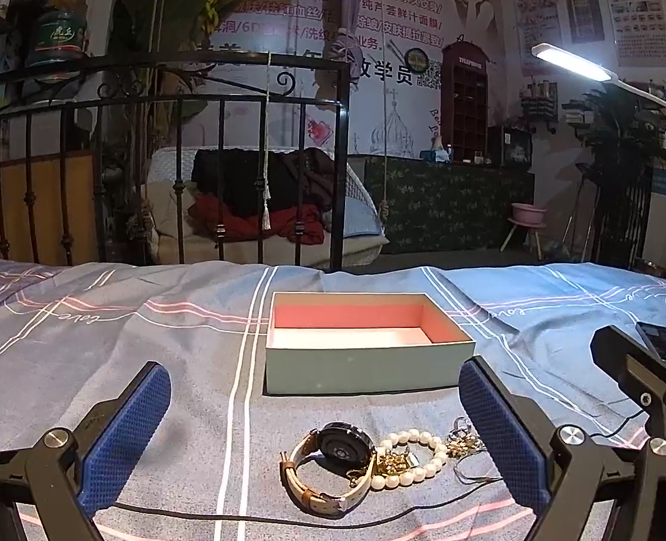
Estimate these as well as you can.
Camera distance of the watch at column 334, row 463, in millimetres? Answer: Roughly 228 millimetres from the viewpoint.
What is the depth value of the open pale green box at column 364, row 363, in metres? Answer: The open pale green box at column 364, row 363 sits about 0.315 metres away.
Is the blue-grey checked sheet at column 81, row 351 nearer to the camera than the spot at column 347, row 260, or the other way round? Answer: The blue-grey checked sheet at column 81, row 351.
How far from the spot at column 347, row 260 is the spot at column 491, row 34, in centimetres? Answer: It's about 322.0 centimetres.
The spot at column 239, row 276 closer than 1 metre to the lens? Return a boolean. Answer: True
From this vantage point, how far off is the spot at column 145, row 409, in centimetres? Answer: Close to 8.7 centimetres.
